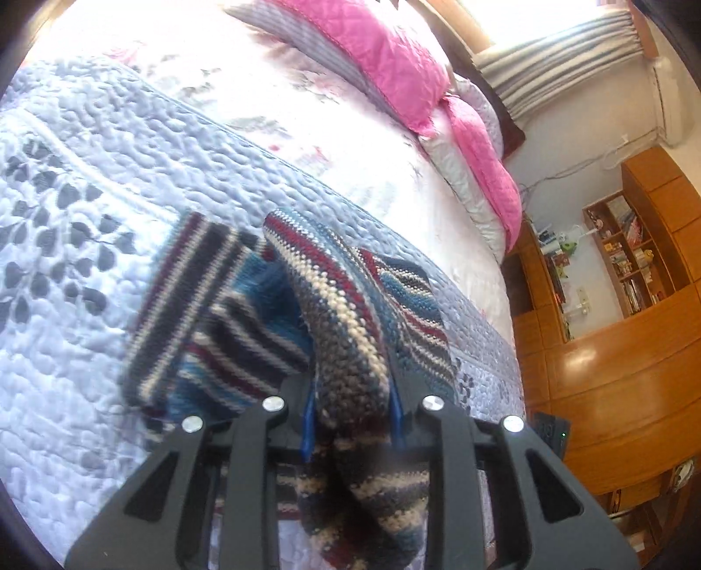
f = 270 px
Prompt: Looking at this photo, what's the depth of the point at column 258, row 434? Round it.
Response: 0.06 m

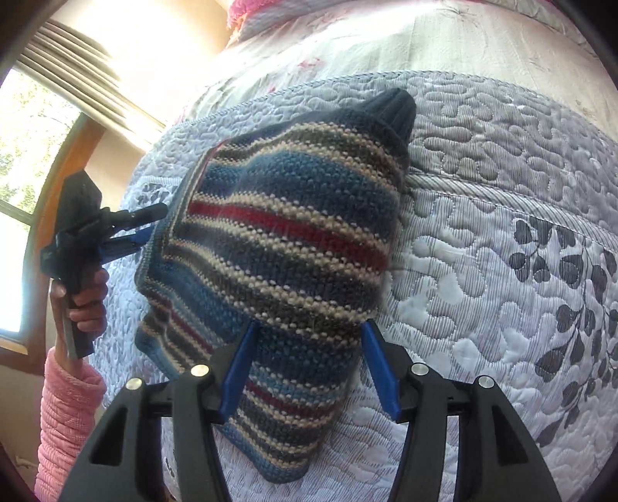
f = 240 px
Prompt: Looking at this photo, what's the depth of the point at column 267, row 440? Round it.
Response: 0.12 m

